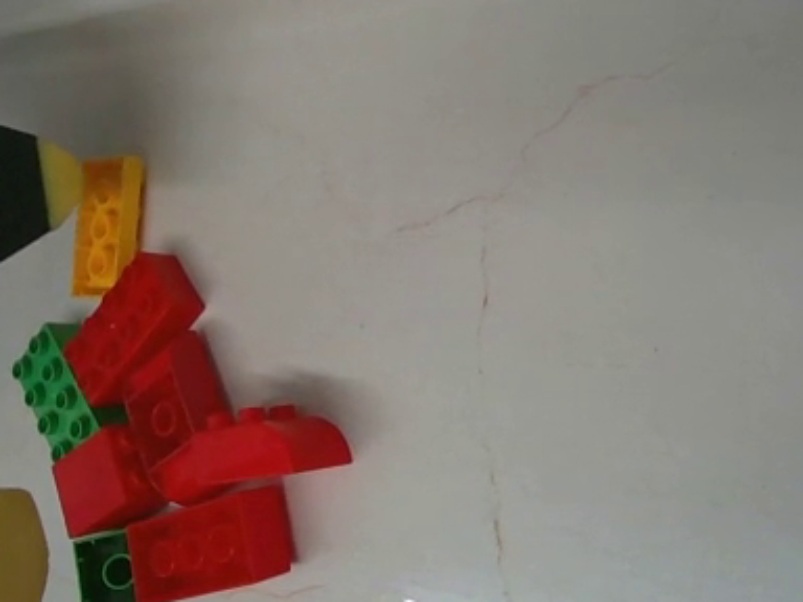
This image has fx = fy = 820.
- Jaw opening for the red lego at x=228, y=542? Measure in centimetres. Roughly is fine. Say it as you would aloud.
- three centimetres
- What depth does the camera see the green brick at x=99, y=554 at? Measure in centimetres. Roughly is fine. Say it as you would aloud.
- thirty-two centimetres
- Give me the direct distance from the red lego at x=228, y=542 to the yellow plastic brick at x=113, y=182. Measure in centimetres. Roughly is fine. Say it as you would aloud.
- seventeen centimetres
- closest to cam between the red lego at x=228, y=542 and the yellow plastic brick at x=113, y=182?
- the red lego
- What's the physical length of the yellow plastic brick at x=113, y=182? Measure in centimetres. Roughly is fine. Say it as you would aloud.
- six centimetres
